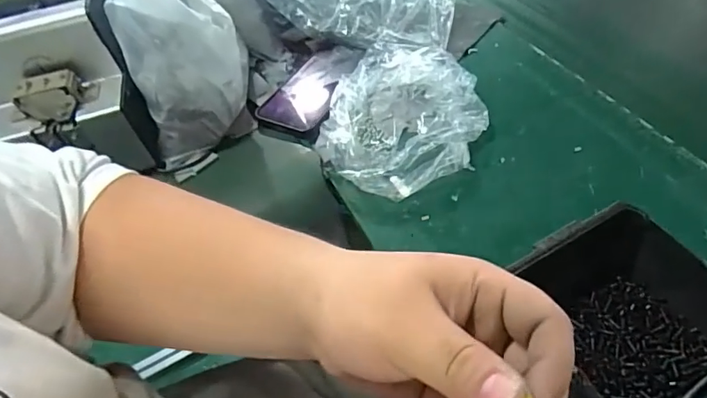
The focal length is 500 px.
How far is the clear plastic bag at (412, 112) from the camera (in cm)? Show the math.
Opposite edges: (322, 123), (489, 123)
Real size ≈ 16.1 cm
Size in the image = 489 - 322 = 167 px
Distance = focal length · real size / size in the image = 500 · 16.1 / 167 = 48.2 cm
